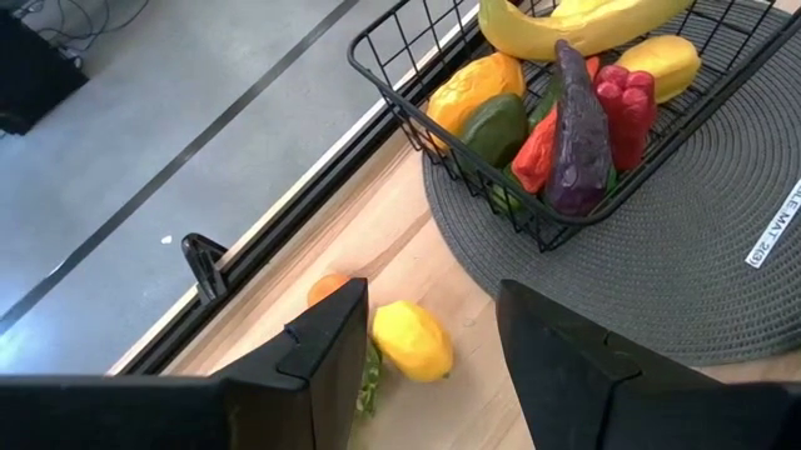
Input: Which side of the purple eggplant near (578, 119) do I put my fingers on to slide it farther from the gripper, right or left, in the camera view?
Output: left
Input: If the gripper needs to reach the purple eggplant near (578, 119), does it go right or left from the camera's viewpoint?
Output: right
